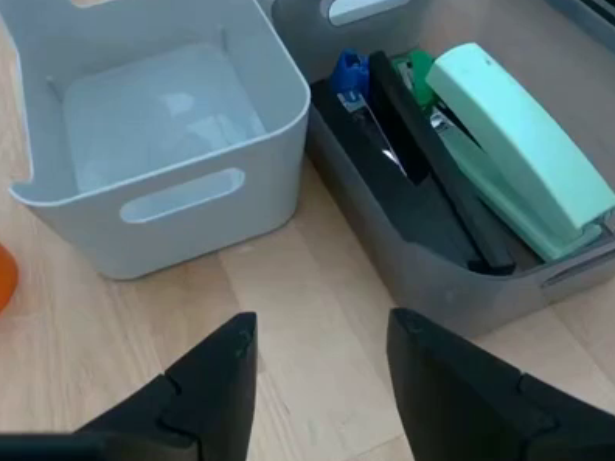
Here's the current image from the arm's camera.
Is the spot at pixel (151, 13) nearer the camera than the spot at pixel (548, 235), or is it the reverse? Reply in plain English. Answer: The spot at pixel (548, 235) is closest.
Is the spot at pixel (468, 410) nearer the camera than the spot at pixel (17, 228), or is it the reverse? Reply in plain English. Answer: The spot at pixel (468, 410) is closest.
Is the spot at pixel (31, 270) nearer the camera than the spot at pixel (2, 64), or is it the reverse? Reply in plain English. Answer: The spot at pixel (31, 270) is closest.
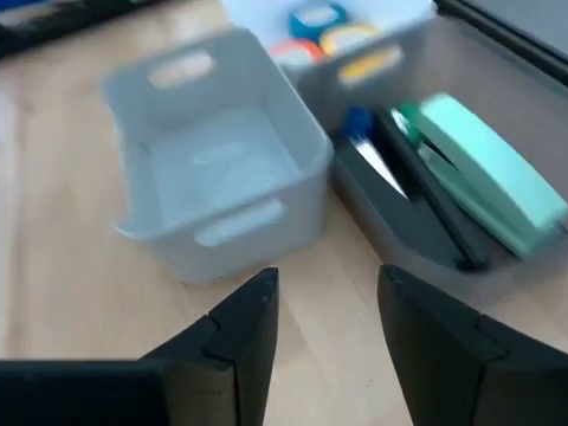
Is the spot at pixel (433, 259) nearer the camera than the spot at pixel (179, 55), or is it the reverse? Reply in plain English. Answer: The spot at pixel (433, 259) is closest.
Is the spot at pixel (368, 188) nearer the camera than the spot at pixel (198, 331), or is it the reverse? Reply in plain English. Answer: The spot at pixel (198, 331) is closest.
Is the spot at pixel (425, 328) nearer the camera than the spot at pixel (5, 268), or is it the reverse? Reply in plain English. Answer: The spot at pixel (425, 328) is closest.
